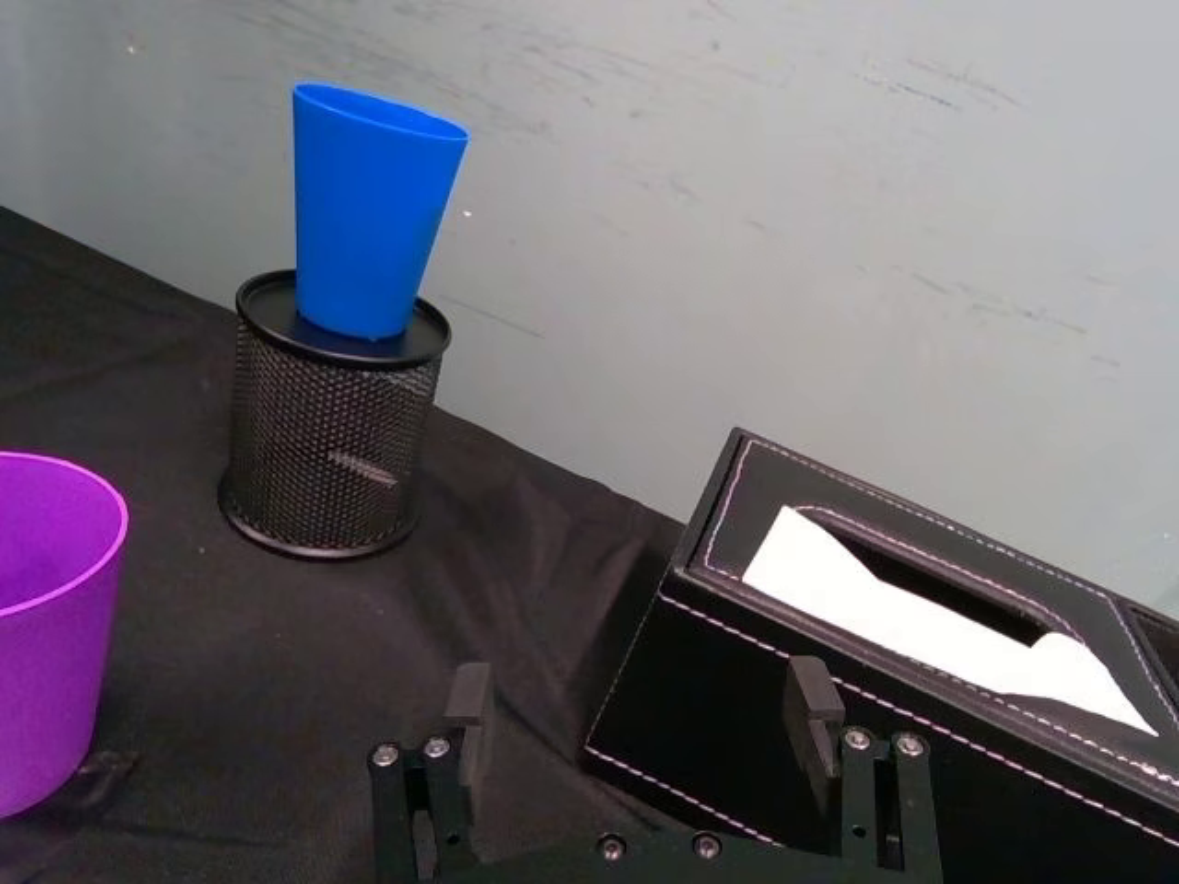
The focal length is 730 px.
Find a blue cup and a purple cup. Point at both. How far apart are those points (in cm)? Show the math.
Blue cup: pixel (378, 161), depth: about 24.1 cm
Purple cup: pixel (63, 516), depth: about 20.0 cm
Difference in the image plane: about 13.8 cm
Depth difference = 24.1 - 20.0 = 4.1 cm
Straight-line distance = sqrt(difference in the image plane^2 + depth difference^2) = sqrt(13.8^2 + 4.1^2) = 14.4 cm
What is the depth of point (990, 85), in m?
0.523
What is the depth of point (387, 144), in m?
0.239
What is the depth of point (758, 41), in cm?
56.1
